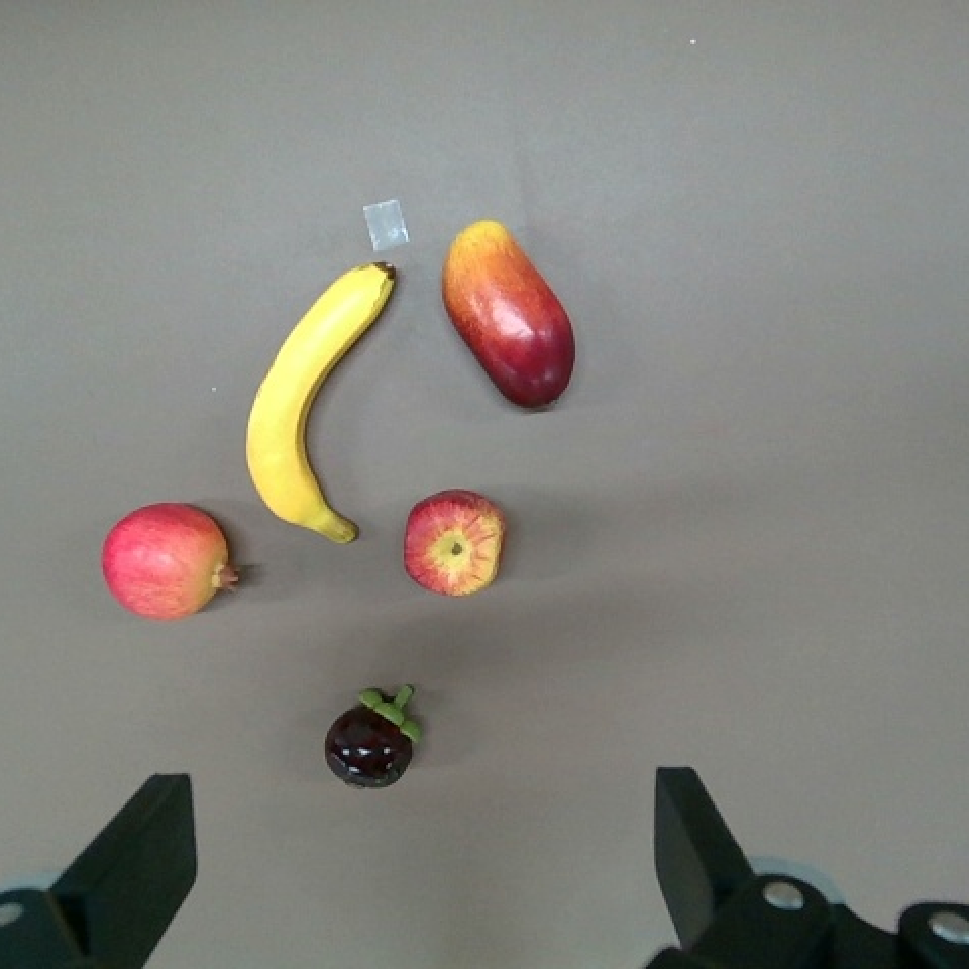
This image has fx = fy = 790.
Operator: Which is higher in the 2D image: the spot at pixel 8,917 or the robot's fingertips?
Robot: the robot's fingertips
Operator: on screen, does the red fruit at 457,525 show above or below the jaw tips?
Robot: above
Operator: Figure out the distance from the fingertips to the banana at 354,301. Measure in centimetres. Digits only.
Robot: 38.6
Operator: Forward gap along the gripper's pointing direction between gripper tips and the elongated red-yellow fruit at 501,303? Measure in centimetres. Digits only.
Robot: 32.6
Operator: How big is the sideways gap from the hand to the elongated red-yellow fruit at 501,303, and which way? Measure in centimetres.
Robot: 2.4 right
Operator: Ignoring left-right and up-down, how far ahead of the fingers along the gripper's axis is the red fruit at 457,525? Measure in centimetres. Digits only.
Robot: 33.4
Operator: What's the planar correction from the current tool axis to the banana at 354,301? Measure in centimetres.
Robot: 6.9 left, 15.4 up
